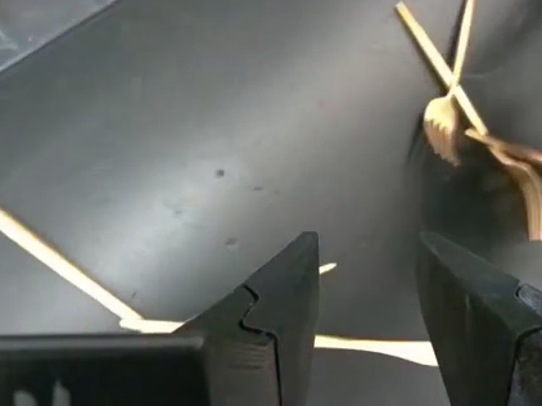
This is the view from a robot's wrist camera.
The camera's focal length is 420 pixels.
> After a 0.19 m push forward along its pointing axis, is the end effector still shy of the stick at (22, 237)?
No
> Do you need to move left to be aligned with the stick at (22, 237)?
Yes
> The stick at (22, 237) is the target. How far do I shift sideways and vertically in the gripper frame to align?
Left 0.178 m and down 0.051 m
